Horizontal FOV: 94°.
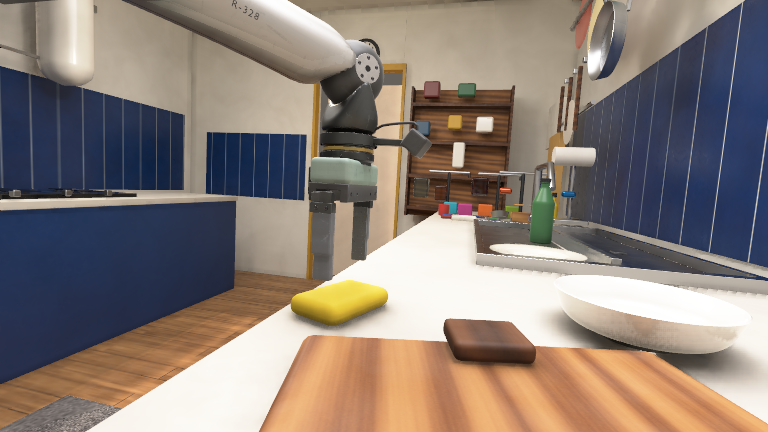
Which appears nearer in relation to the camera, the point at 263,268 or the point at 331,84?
the point at 331,84

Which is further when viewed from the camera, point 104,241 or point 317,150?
point 317,150

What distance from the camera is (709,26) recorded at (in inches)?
52.51

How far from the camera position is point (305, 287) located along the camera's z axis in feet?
11.80

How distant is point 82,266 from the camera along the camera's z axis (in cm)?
205.9

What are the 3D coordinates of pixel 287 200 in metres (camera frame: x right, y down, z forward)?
(-1.049, -0.168, 3.905)

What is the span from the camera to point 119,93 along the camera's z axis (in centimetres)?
327.8

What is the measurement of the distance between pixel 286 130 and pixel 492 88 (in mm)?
2133

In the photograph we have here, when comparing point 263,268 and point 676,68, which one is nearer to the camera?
point 676,68

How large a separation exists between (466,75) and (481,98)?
362 mm

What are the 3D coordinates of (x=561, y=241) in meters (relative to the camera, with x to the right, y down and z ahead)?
(0.586, 0.084, 1.187)

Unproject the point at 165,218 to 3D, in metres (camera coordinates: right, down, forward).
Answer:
(-1.579, 0.018, 2.597)

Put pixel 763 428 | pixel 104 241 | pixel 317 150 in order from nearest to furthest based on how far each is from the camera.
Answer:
pixel 763 428 → pixel 104 241 → pixel 317 150

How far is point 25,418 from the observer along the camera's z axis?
147.8cm

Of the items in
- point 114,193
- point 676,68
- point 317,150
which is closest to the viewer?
point 676,68

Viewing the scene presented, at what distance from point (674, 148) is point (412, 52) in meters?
2.55

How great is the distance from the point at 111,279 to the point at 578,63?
12.767ft

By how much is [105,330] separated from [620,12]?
312.0cm

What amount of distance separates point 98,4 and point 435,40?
115.60 inches

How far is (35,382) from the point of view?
5.779 feet

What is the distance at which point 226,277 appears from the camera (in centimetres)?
331.3

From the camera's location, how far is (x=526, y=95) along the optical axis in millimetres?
3273

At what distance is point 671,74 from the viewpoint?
157.2 centimetres
